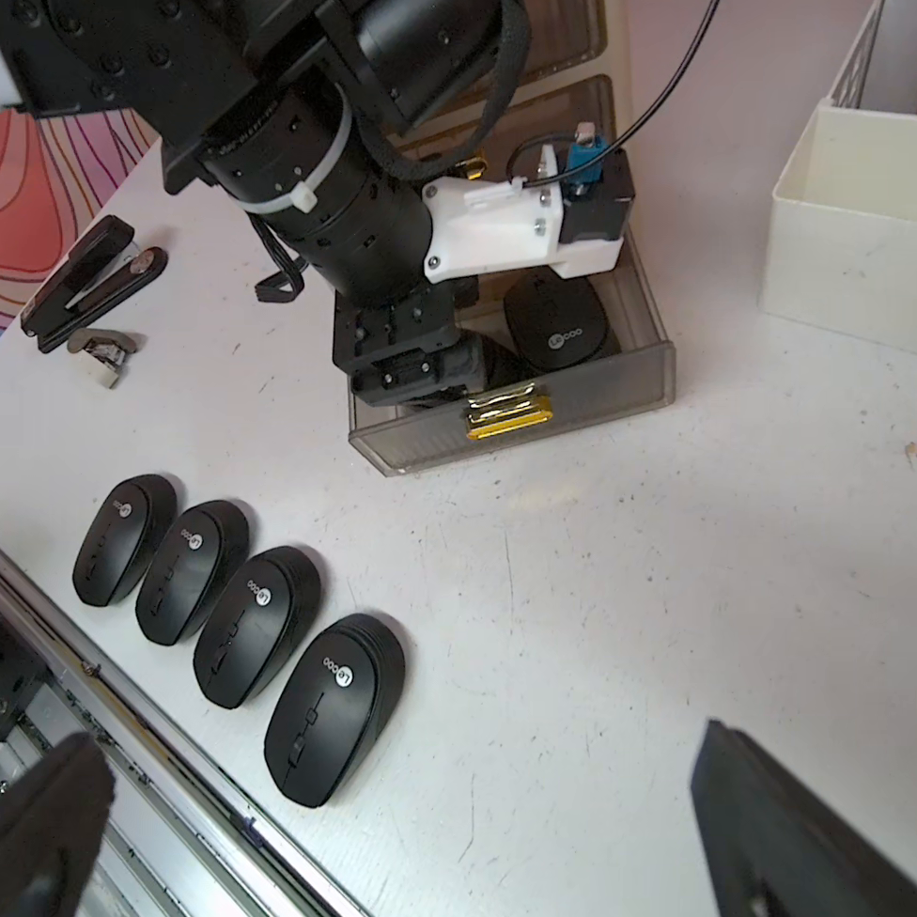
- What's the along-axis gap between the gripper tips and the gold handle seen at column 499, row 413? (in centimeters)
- 27.1 cm
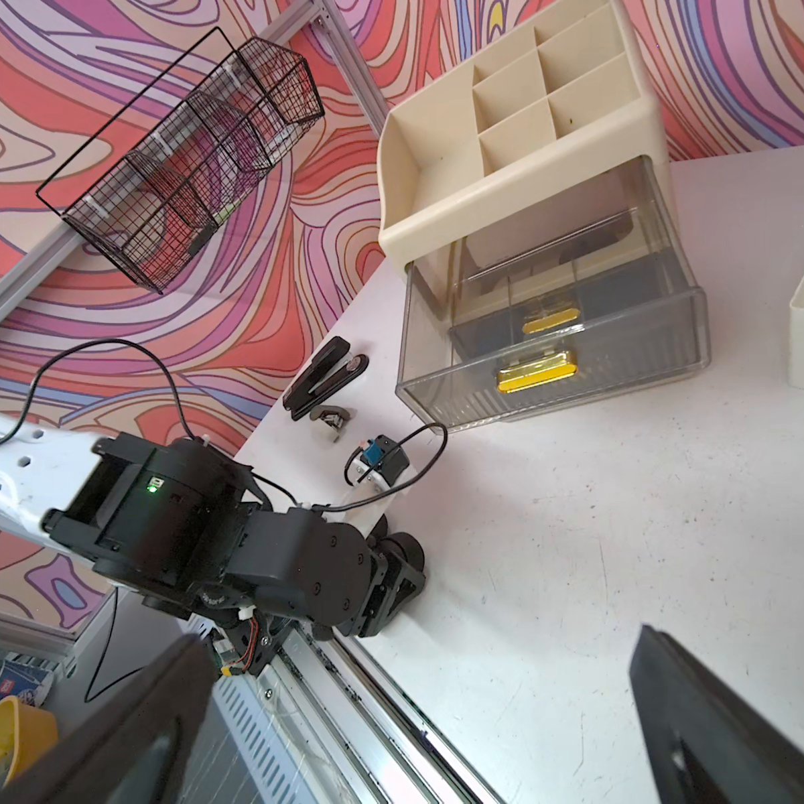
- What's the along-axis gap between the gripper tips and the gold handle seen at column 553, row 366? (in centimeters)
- 19.2 cm
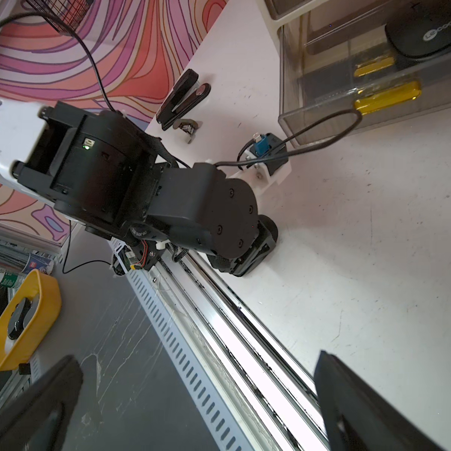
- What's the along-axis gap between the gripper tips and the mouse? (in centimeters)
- 23.3 cm
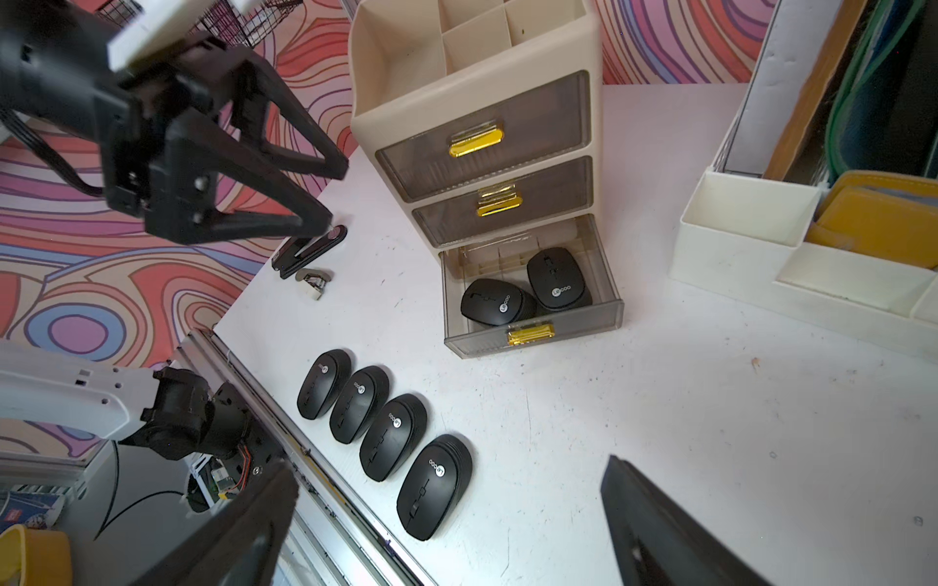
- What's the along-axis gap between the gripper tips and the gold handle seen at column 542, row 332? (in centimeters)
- 24.5 cm
